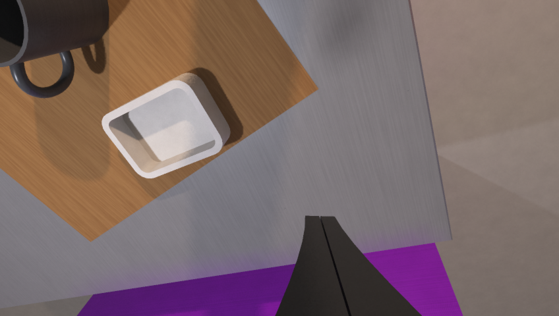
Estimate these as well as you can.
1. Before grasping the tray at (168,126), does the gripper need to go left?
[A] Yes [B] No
A
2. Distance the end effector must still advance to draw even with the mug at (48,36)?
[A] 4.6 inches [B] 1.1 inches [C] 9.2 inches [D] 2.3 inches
A
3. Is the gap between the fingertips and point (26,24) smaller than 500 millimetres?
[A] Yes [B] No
A
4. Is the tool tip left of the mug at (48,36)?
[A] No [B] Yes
A
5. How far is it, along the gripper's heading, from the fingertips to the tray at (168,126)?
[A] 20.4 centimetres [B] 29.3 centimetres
A
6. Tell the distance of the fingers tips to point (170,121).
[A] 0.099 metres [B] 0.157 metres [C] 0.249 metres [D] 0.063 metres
C
